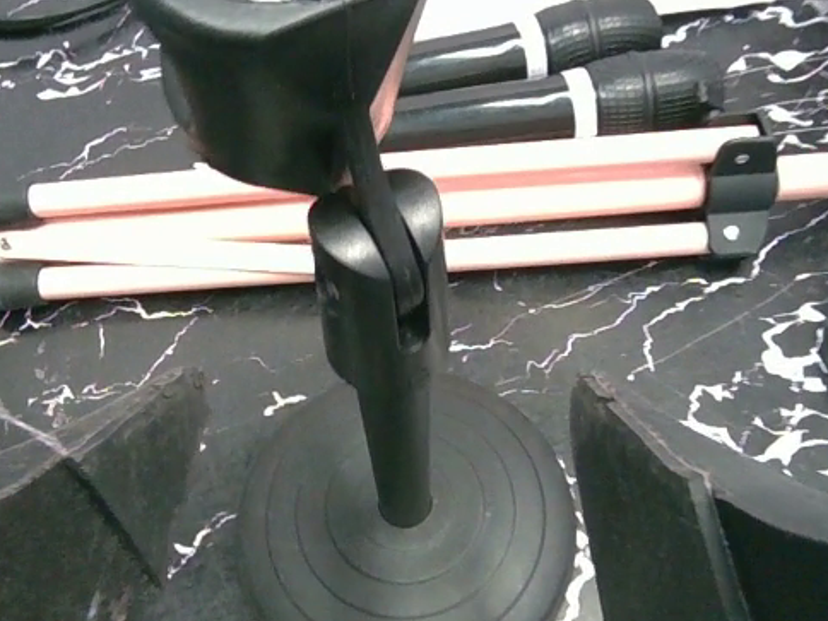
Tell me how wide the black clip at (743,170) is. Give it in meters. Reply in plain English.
The black clip at (743,170) is roughly 0.029 meters across.
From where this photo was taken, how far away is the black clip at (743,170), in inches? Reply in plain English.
The z-distance from the camera to the black clip at (743,170) is 11.5 inches.
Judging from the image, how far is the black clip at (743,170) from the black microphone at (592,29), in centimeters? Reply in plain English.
The black clip at (743,170) and the black microphone at (592,29) are 11.1 centimeters apart.
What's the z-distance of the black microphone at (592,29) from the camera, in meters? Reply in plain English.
Looking through the camera, the black microphone at (592,29) is about 0.358 meters away.
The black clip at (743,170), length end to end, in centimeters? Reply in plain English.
The actual length of the black clip at (743,170) is close to 4.9 centimeters.
